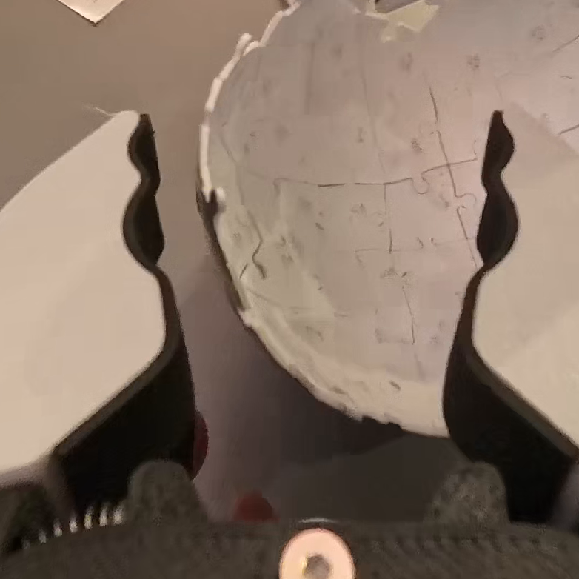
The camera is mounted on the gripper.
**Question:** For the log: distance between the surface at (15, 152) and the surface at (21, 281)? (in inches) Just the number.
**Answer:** 6.2

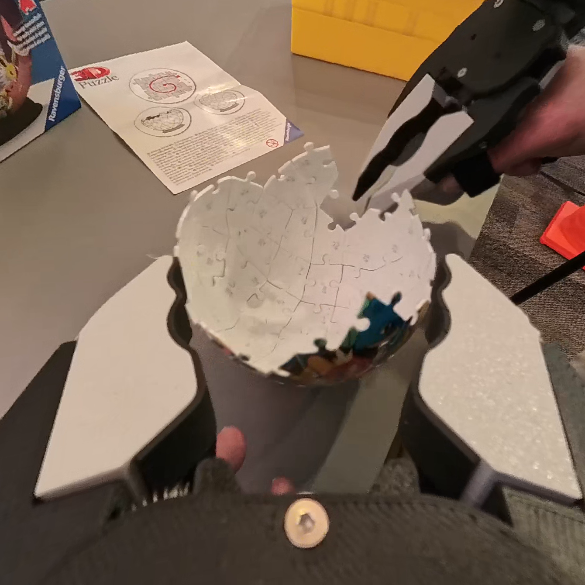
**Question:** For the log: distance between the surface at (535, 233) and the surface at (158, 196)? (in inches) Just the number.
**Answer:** 58.8

